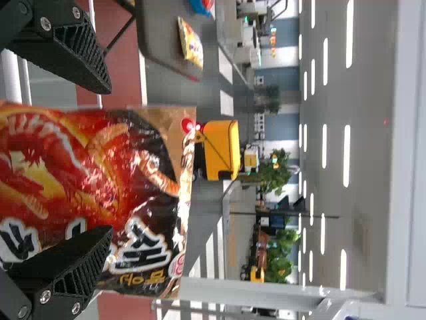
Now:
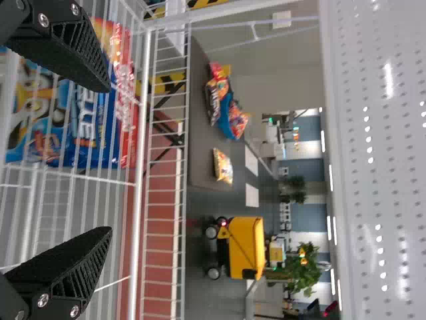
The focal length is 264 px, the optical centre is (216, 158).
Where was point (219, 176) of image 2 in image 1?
[187, 54]
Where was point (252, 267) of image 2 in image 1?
[228, 168]
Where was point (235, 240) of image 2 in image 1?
[211, 143]
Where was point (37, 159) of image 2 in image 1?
out of view
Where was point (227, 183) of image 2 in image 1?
[198, 66]
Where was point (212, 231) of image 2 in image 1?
hidden
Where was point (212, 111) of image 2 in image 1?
out of view
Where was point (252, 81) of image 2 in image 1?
out of view
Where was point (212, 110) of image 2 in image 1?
out of view
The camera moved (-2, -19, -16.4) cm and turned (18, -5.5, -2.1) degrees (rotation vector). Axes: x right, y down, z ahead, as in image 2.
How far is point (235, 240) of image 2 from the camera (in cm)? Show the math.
Match in image 1: (211, 143)
Lens distortion: small
Without the rotation = (211, 143) rotated by (-18, 5.5, 2.1) degrees = (236, 228)
Disparity in y = 228 − 240 = -12 px
Pixels from centre = 228 − 158 = 70 px
Depth = (focal length × move down − pixels from centre × move ahead) / disparity = (264 × (-19) − 70 × (-16.4)) / (-12) = (-5016 − (-1148)) / (-12) = -3868 / (-12) = 322.3 cm
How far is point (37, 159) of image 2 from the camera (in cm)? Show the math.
Match in image 1: out of view, so can't triangulate
Depth by eye ≈ 44.0 cm
